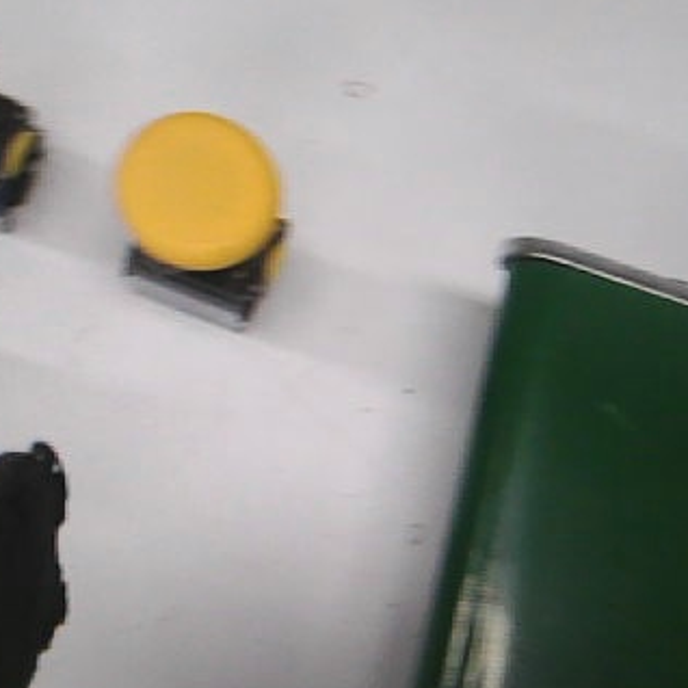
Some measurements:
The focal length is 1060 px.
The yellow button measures 37 millimetres across.
